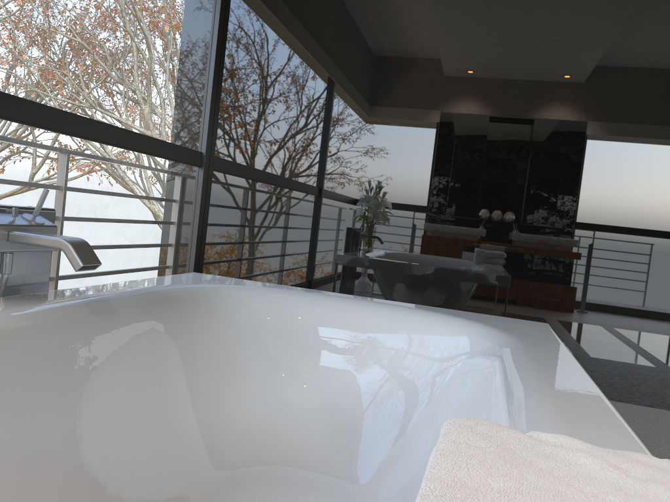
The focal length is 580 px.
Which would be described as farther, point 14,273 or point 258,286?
point 258,286

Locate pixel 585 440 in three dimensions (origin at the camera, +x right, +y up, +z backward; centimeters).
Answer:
(35, -27, -81)

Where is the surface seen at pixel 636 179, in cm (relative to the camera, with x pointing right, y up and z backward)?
(154, 34, -296)

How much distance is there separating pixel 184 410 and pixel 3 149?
15907 mm

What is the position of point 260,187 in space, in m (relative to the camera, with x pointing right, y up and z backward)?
(-0.44, 0.34, -3.45)

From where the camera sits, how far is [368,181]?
10.8ft

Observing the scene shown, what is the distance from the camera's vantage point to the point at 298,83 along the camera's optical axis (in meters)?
3.38

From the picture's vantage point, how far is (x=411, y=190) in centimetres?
323

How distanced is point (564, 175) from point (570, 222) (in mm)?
249

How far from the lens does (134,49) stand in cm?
1186

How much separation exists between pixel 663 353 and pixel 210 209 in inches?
103

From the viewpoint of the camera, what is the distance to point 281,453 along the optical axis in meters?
1.75

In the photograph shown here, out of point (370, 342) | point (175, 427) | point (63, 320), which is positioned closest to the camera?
point (63, 320)

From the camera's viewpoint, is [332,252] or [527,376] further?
[332,252]

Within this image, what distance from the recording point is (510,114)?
3.10 metres

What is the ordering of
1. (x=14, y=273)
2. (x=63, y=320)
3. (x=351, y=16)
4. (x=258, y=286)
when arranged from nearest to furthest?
(x=63, y=320)
(x=14, y=273)
(x=258, y=286)
(x=351, y=16)

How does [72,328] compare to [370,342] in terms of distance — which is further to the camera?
[370,342]

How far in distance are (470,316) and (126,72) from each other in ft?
46.1

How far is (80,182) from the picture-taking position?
3.93 meters

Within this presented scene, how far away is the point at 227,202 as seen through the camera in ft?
11.5

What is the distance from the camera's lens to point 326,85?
3342mm

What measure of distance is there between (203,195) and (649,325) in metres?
2.56

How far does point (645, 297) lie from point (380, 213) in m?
1.44
